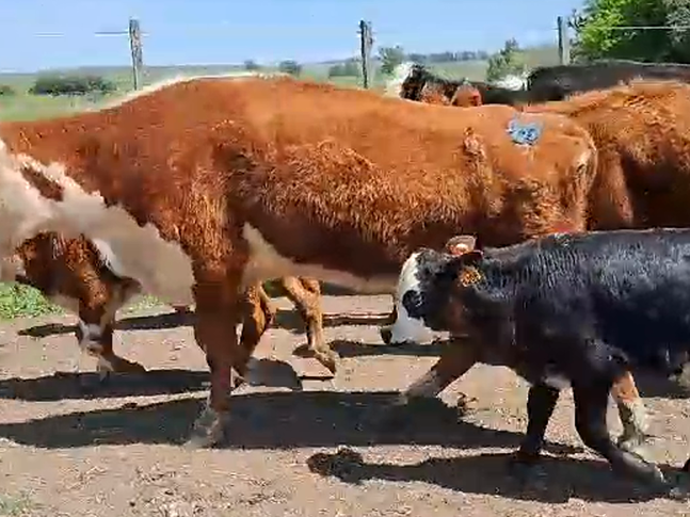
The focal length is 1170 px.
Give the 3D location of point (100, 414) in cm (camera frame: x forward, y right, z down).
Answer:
(710, -147, 94)

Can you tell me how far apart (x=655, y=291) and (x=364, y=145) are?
5.95 ft

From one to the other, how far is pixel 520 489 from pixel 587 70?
5.99 m

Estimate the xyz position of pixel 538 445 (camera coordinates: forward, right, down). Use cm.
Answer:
(558, 92, 89)

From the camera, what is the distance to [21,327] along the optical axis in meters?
10.2

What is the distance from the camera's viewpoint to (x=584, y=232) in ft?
18.8

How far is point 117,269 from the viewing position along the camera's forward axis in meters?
6.75

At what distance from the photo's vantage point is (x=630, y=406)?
5890 millimetres

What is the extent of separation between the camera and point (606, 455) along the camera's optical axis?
5.32 metres

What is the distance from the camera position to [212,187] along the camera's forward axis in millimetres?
6271

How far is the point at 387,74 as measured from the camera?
1587cm

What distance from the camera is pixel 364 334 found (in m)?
9.45

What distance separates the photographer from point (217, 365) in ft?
21.3

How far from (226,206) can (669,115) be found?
2.64 m

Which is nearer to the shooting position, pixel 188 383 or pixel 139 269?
pixel 139 269

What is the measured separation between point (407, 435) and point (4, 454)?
7.04 feet

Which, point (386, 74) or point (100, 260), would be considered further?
point (386, 74)

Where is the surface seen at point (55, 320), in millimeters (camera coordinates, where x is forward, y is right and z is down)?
(10506, -2584, 552)

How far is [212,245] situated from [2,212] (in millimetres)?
1330

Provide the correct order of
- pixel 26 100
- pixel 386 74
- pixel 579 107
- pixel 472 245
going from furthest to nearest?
pixel 26 100 → pixel 386 74 → pixel 579 107 → pixel 472 245

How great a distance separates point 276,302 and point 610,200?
4980 millimetres

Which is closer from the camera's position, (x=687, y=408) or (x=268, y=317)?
(x=687, y=408)

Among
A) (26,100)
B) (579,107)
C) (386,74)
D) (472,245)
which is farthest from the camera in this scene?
(26,100)
